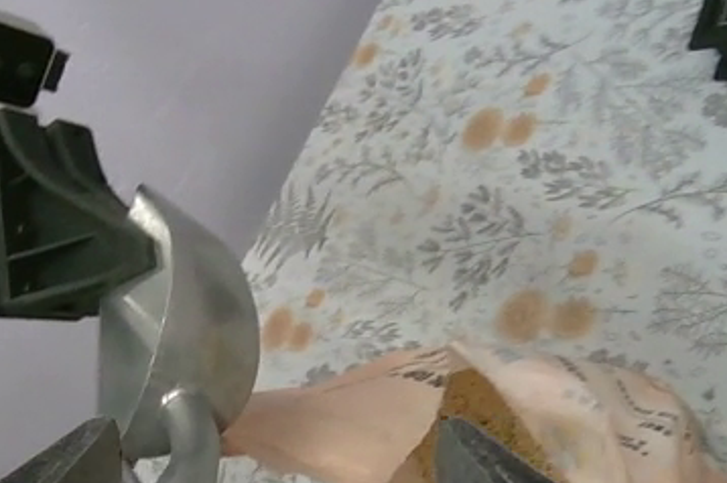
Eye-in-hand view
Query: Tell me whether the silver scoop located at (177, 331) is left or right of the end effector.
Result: That's left.
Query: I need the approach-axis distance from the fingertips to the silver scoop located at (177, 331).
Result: Estimated 0.083 metres.
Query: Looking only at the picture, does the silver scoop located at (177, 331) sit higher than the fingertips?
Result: Yes.
